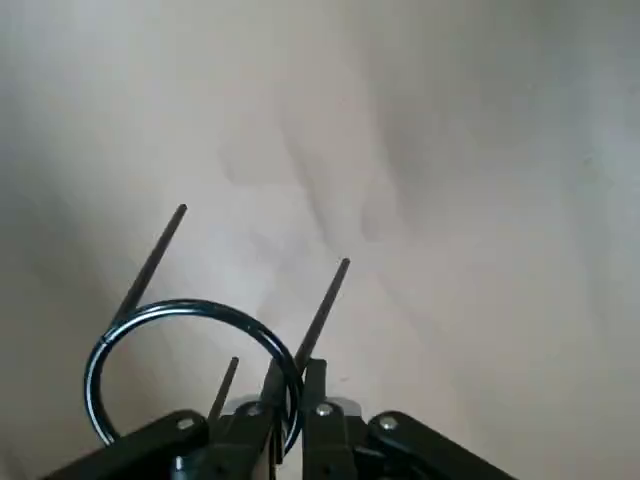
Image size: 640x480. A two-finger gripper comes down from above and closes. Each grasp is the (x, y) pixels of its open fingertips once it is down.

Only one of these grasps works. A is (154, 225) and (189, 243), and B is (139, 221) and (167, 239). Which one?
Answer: A

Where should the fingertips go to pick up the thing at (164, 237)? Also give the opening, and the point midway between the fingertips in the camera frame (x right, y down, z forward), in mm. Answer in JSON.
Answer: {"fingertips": [[153, 224], [190, 239]], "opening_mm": 30, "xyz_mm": [-113, -7, 292]}

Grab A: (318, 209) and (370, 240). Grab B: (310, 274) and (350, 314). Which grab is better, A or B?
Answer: B

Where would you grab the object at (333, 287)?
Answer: [[315, 283], [347, 304]]

